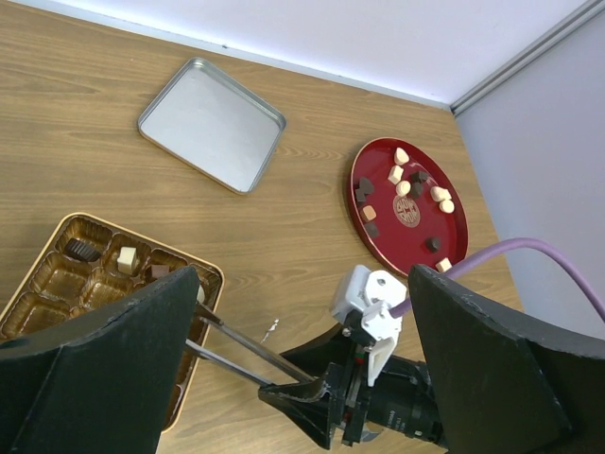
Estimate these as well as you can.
**Does the silver square tray surpass 39 centimeters in width? Answer yes or no.**
No

**What distance is there between the red plate near (406, 221) and the silver square tray near (204, 118)? Tell me briefly.**
approx 41 centimeters

**Which sits in front relative to the camera, the red plate or the silver square tray? Tell me briefly.**
the silver square tray

